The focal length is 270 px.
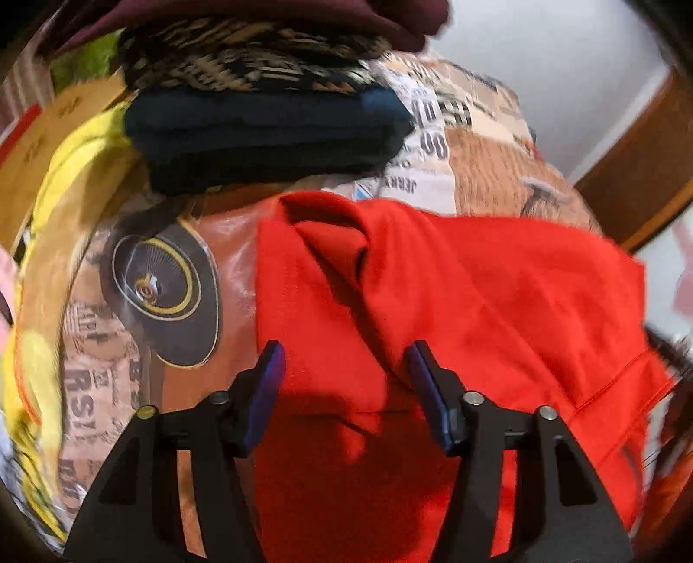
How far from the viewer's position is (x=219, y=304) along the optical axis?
0.610 feet

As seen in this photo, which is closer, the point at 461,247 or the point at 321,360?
the point at 321,360

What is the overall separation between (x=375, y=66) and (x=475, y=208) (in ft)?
1.041

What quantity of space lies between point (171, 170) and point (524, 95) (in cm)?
181.4

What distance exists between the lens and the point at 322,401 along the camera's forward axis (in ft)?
0.374

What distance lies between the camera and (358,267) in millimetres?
138

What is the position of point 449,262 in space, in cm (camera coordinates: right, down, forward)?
(6.2, -1.0, 15.3)

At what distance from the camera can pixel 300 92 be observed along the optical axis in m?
0.151

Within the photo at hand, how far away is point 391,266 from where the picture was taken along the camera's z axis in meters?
0.139

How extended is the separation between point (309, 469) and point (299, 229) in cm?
13.1

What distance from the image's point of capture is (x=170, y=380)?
15.7 cm

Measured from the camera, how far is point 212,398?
0.071 metres

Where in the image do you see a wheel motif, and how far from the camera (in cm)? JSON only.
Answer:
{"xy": [160, 286], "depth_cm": 17.8}

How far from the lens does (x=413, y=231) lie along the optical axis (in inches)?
6.11

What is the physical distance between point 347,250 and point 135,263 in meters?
0.186

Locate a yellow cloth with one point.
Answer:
(78, 182)

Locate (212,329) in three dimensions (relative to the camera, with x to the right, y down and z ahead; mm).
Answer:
(-101, 38, 179)

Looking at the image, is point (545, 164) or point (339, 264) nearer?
point (339, 264)

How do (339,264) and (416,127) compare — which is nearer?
(339,264)
